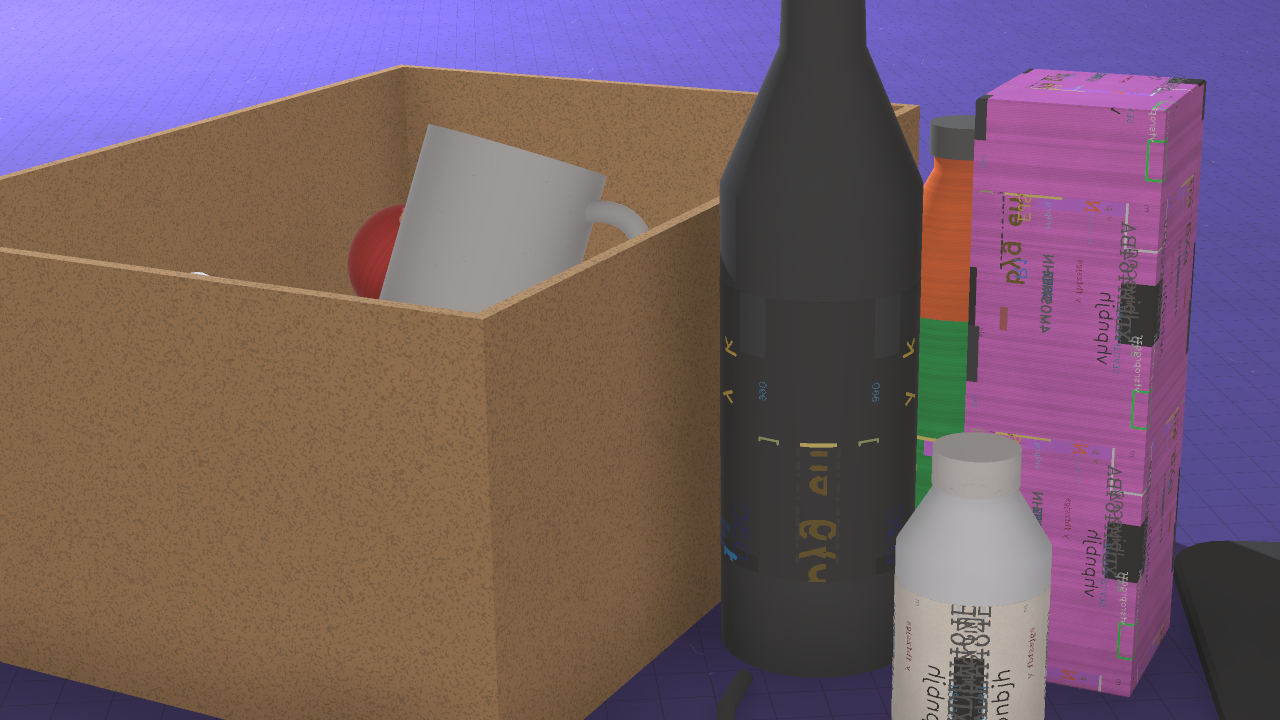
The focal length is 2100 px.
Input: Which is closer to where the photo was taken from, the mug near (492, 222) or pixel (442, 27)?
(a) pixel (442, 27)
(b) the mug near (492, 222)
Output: (b)
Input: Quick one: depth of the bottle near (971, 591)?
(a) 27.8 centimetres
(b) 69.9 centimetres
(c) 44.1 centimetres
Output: (b)
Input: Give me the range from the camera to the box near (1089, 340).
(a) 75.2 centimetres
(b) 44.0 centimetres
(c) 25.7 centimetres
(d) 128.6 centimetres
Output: (a)
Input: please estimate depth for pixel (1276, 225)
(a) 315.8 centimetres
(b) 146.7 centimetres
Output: (b)
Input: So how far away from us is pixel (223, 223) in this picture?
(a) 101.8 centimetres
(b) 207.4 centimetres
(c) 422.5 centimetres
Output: (a)
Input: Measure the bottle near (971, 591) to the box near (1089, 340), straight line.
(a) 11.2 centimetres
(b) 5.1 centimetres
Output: (a)
